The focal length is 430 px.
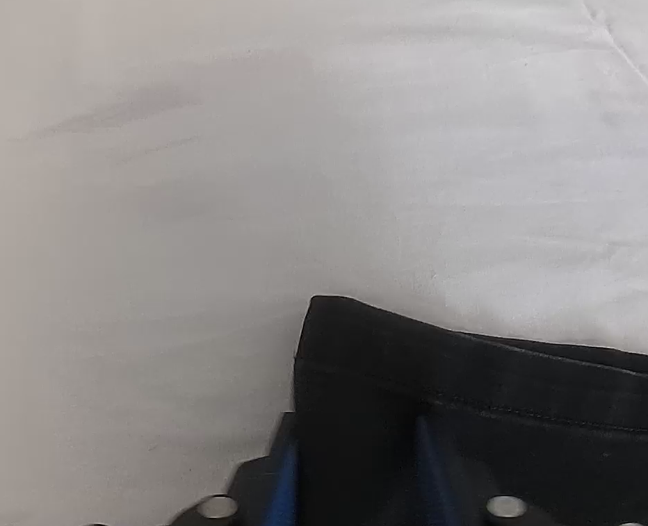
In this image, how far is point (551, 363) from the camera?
0.440 ft

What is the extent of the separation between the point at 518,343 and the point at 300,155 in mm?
120

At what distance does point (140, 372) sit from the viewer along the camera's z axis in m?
0.155

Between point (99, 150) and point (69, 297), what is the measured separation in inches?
3.33

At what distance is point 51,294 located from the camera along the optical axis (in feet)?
0.574

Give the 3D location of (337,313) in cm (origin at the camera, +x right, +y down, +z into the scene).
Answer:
(0.5, 1.8, 15.1)

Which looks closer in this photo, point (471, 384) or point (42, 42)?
point (471, 384)

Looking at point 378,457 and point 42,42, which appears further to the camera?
point 42,42

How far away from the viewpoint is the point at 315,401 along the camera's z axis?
142 mm

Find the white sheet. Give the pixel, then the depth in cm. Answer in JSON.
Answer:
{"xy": [303, 112], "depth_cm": 19.7}

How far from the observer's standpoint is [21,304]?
0.177 metres

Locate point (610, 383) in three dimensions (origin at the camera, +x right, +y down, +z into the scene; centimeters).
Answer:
(10.6, 4.2, 12.9)

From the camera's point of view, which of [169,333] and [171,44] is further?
[171,44]

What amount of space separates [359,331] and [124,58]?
23.7 centimetres

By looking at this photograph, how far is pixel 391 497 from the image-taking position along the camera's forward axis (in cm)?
12.3

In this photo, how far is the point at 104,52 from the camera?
25.0 cm

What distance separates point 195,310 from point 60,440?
0.277ft

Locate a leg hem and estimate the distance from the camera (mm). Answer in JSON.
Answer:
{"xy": [546, 404], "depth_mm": 132}

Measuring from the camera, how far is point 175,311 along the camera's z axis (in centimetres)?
16.3
